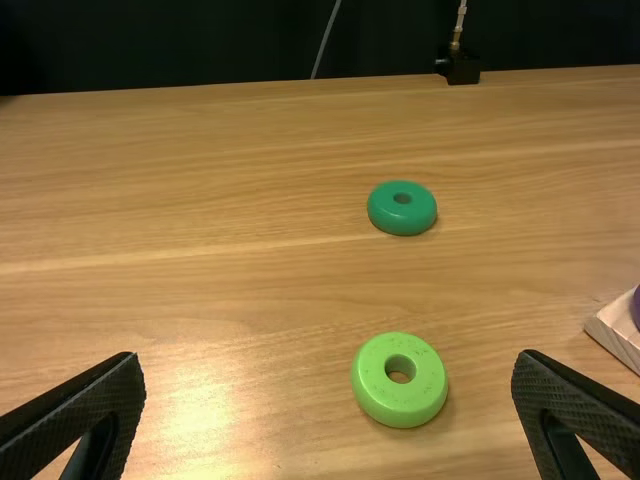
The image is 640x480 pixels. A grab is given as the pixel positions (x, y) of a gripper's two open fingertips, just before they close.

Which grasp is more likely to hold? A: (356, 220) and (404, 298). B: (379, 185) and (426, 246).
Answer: B

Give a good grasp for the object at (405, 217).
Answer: [[354, 206], [448, 220]]

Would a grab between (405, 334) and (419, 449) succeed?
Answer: Yes

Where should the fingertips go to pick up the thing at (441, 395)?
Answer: [[335, 364], [462, 407]]

